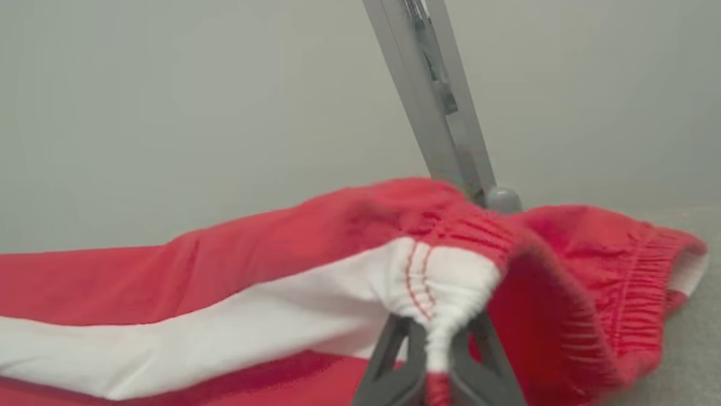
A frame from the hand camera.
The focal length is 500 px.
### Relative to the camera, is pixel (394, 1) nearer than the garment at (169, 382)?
no

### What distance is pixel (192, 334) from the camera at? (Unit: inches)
about 6 inches

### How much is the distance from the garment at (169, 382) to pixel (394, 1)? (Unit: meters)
about 0.44 meters

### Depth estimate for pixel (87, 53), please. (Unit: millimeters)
about 675 millimeters

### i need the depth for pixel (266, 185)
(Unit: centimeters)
about 70 centimeters

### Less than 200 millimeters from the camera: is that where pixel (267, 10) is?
no

